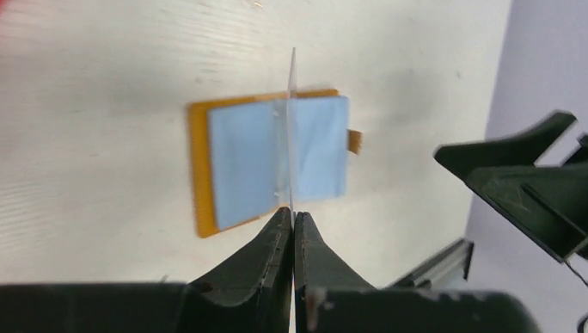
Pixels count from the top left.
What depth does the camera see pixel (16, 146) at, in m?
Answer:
0.196 meters
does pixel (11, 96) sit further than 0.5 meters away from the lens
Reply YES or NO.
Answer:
NO
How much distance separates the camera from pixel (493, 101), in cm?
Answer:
72.0 centimeters
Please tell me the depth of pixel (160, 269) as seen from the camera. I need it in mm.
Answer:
272 millimeters
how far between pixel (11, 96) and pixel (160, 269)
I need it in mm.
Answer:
144 millimeters
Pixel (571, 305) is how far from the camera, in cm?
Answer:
66.8 centimeters
